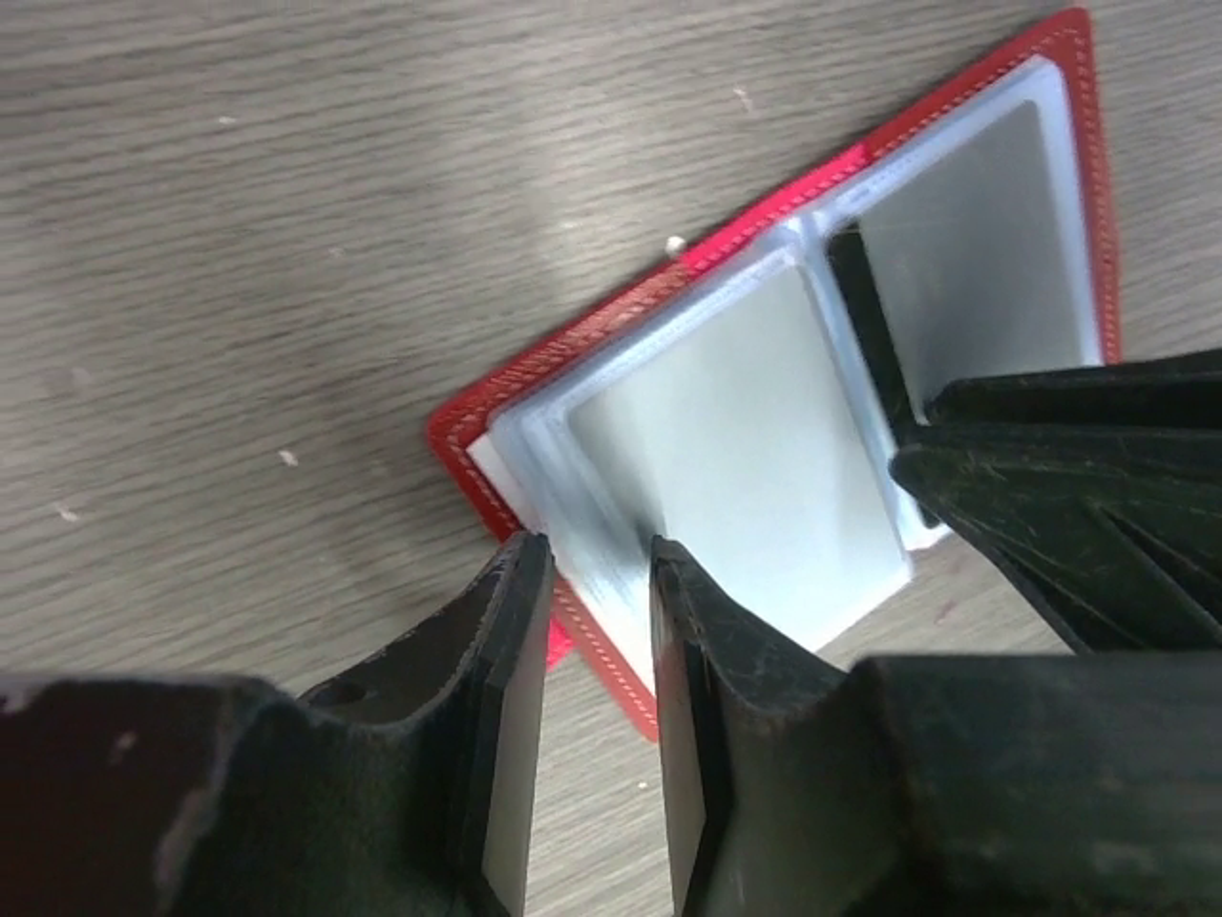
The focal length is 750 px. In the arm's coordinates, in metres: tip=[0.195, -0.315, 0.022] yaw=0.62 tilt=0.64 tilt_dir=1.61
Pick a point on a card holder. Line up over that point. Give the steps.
Card holder: pixel (728, 409)
Going straight down, the gripper lands at: (589, 546)
Error right in the image ~ 0.029 m
Error up in the image ~ 0.026 m
Image right, in the arm's axes = (cos(yaw), sin(yaw)) = (cos(0.62), sin(0.62)) = (0.814, 0.581)
Image up, in the arm's axes = (-sin(yaw), cos(yaw)) = (-0.581, 0.814)
Move = error right * image right + error up * image up = 0.029 * (0.814, 0.581) + 0.026 * (-0.581, 0.814) = (0.009, 0.038) m
Target = tip + move = (0.195, -0.315) + (0.009, 0.038) = (0.204, -0.277) m
Distance to move = sqrt(0.009**2 + 0.038**2) = 0.039 m
Lined up to begin with (within 0.02 m)? 0.039 >= 0.02, so no
